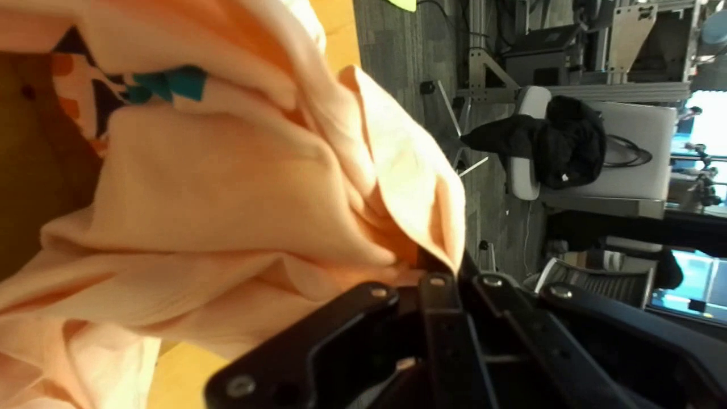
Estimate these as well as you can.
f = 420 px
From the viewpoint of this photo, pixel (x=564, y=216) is 348 cm away.
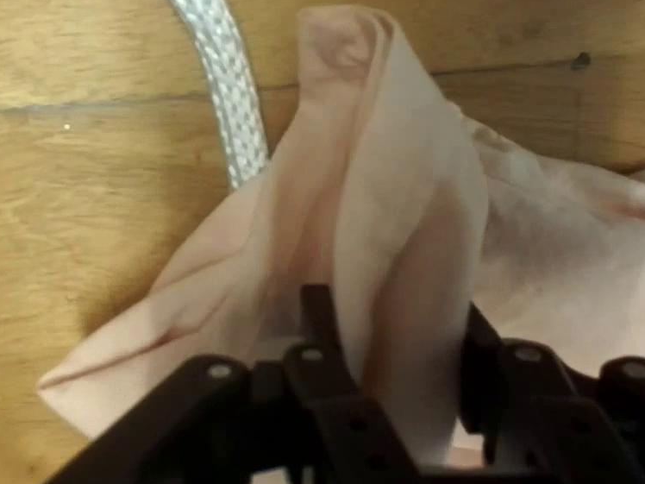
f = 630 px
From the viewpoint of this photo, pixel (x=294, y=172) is 18 cm away.
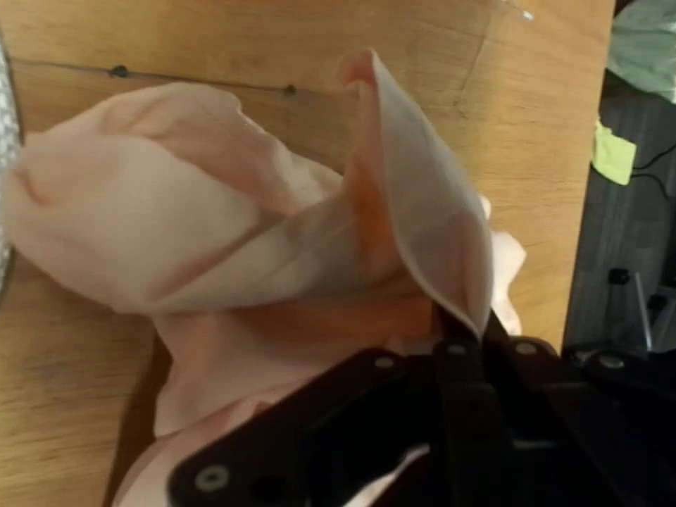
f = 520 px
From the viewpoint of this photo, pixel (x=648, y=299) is 215 cm away.
